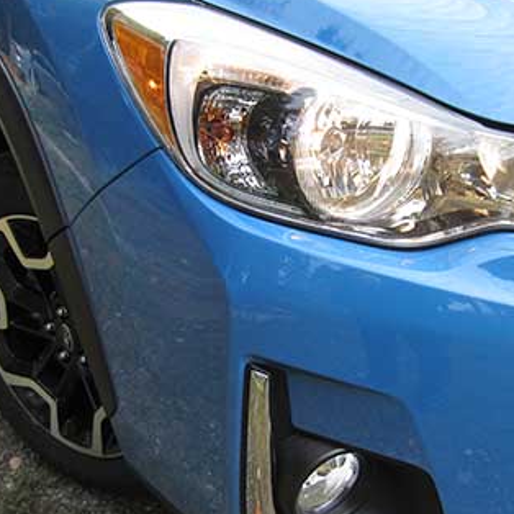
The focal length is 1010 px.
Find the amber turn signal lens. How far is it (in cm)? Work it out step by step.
Location: (144, 72)
Edge pixels: (121, 18), (171, 141)
Size in the image = sqrt((171 - 121)^2 + (141 - 18)^2) = 133 px
True size: about 15.2 cm
Depth = focal length * true size / size in the image = 1010 * 15.2 / 133 = 115.4 cm
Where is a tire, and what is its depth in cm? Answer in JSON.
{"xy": [25, 328], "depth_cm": 169.3}
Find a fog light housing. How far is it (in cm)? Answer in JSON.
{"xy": [328, 488], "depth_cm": 123.2}
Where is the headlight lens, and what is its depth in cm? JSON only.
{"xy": [333, 136], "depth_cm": 114.0}
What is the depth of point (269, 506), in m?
1.203
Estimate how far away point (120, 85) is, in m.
1.182
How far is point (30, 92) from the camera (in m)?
1.338
